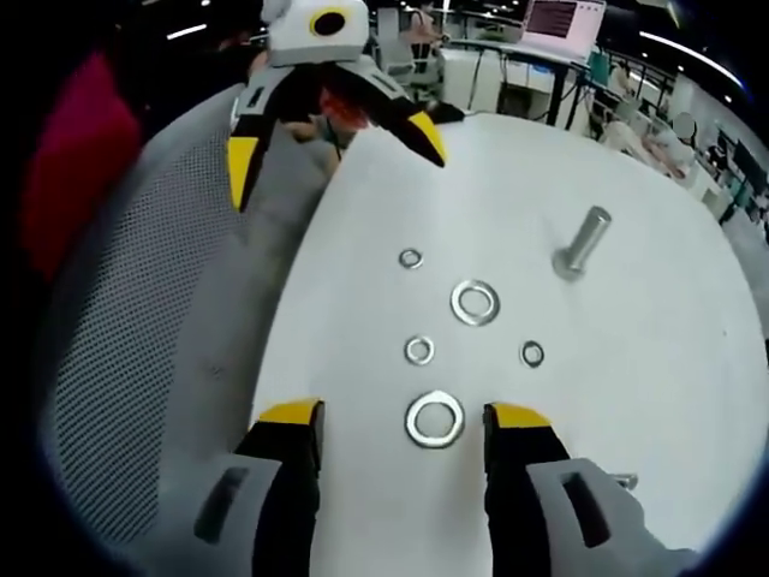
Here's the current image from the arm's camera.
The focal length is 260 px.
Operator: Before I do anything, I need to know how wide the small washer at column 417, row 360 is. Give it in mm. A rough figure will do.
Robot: 19
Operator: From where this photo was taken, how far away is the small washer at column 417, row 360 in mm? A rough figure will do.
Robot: 158
